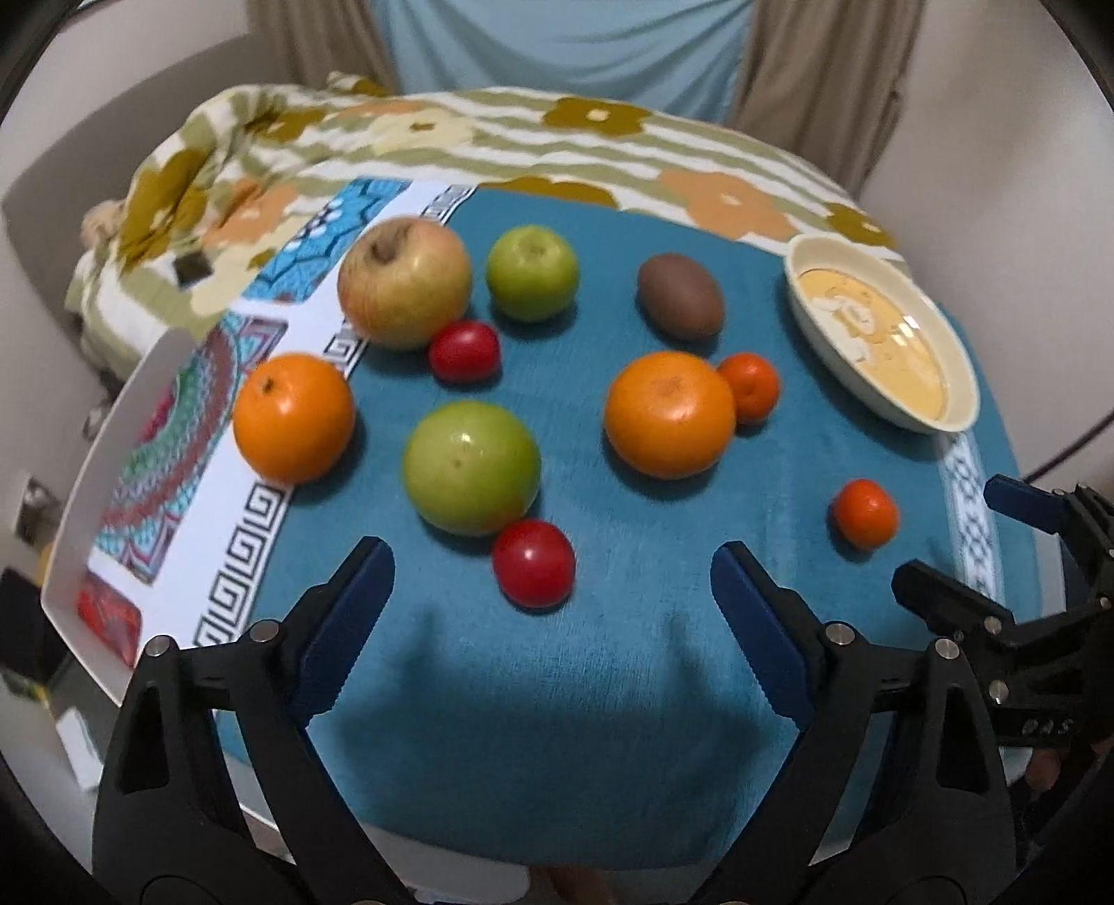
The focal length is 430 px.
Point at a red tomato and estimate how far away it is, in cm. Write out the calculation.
Position in the image: (534, 562)
Edges: (497, 578), (573, 552)
Size in the image = sqrt((573 - 497)**2 + (578 - 552)**2) = 80 px
Real size ~ 3.0 cm
Distance = focal length * real size / size in the image = 430 * 3.0 / 80 = 16.1 cm
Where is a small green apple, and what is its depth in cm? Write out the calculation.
Position in the image: (532, 272)
Edges: (483, 276), (579, 272)
Size in the image = sqrt((579 - 483)**2 + (276 - 272)**2) = 96 px
Real size ~ 5.1 cm
Distance = focal length * real size / size in the image = 430 * 5.1 / 96 = 22.8 cm
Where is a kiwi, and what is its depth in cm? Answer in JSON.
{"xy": [681, 294], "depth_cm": 22.3}
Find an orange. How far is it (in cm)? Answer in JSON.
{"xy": [292, 415], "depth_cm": 15.0}
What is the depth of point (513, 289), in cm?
21.2
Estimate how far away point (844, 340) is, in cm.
25.8
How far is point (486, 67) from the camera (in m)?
1.101
